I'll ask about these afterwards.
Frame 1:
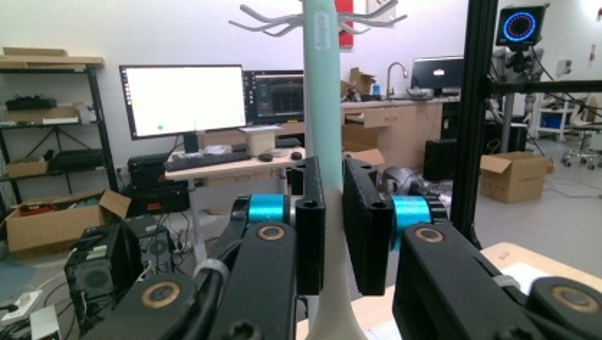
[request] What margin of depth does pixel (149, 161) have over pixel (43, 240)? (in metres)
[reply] 0.54
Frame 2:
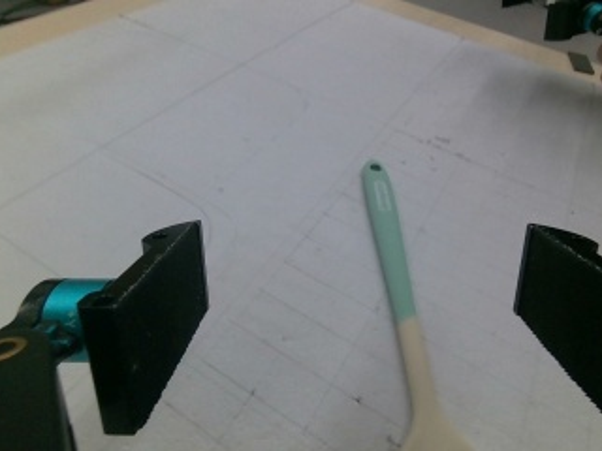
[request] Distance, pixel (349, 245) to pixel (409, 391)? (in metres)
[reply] 0.08
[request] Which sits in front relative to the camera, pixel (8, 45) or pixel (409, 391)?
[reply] pixel (409, 391)
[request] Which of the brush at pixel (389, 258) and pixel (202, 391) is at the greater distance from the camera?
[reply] brush at pixel (389, 258)
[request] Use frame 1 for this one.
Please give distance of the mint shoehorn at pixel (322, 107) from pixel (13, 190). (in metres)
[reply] 3.31
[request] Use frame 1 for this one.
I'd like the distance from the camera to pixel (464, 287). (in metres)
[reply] 0.06
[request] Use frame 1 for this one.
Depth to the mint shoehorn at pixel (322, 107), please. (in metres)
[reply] 0.11
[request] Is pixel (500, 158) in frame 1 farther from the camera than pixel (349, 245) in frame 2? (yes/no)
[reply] yes
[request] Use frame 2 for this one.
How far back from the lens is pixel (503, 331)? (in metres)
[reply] 0.18
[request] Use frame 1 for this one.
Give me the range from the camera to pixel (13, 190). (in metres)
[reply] 2.47
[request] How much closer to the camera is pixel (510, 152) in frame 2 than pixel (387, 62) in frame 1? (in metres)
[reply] 3.19
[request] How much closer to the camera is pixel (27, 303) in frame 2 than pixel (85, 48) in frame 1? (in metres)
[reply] 2.36
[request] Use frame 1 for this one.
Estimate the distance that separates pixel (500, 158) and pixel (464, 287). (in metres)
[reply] 2.98
